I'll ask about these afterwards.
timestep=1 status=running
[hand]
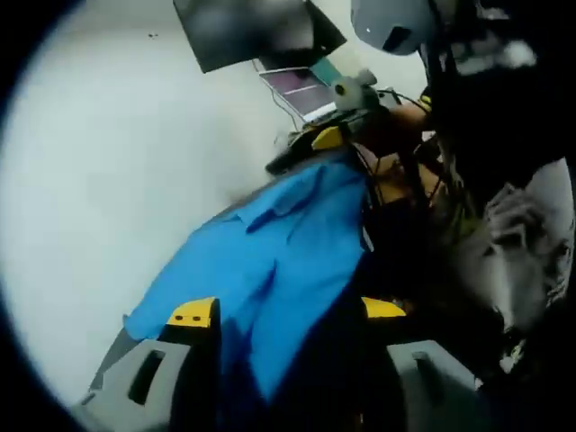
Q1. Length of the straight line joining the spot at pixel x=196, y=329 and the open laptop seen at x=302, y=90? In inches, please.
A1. ~28.4 inches

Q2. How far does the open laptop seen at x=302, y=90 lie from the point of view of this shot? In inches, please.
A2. The camera is 22.7 inches from the open laptop seen at x=302, y=90.

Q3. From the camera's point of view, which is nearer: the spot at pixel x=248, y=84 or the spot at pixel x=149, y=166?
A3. Should be the spot at pixel x=149, y=166.

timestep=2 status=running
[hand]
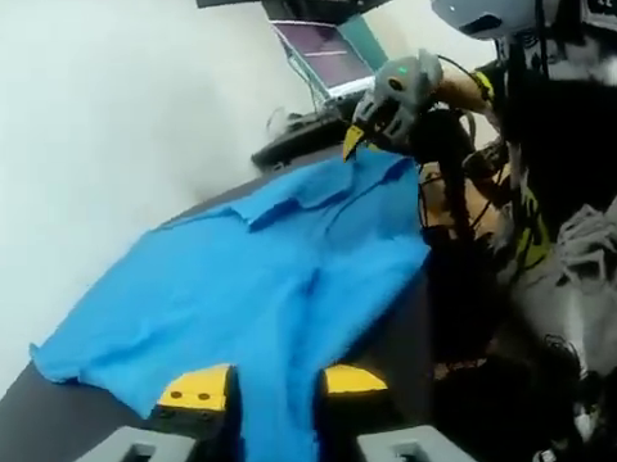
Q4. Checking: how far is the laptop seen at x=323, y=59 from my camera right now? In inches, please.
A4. 23.1 inches from the camera.

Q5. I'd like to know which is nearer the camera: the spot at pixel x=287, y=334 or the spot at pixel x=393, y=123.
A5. Should be the spot at pixel x=287, y=334.

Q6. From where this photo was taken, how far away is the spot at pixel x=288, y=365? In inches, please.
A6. I'd estimate 4.6 inches.

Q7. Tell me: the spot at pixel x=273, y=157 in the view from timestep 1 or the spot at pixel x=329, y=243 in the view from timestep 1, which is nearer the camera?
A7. The spot at pixel x=329, y=243 in the view from timestep 1.

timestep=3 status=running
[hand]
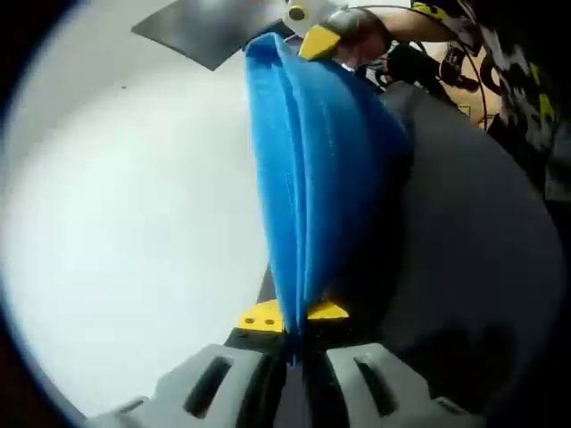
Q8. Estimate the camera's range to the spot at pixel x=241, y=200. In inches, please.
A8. 31.6 inches or so.

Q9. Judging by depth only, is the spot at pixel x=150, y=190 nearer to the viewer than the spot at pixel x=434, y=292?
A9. No.

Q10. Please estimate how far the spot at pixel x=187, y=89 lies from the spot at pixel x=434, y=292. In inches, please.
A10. It's about 64.9 inches.

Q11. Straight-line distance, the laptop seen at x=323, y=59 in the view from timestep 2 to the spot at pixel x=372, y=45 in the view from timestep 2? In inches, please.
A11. I'd say 13.7 inches.

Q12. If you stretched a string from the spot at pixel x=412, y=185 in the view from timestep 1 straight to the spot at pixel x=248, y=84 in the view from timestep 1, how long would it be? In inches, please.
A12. Around 67.3 inches.

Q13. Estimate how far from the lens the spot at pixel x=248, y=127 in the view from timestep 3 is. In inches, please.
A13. I'd say 43.2 inches.

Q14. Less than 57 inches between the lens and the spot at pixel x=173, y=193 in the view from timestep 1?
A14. Yes.

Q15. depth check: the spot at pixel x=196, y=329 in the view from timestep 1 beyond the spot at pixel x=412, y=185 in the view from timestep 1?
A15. No.

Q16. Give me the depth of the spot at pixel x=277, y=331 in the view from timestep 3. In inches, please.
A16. Roughly 2.9 inches from the viewpoint.

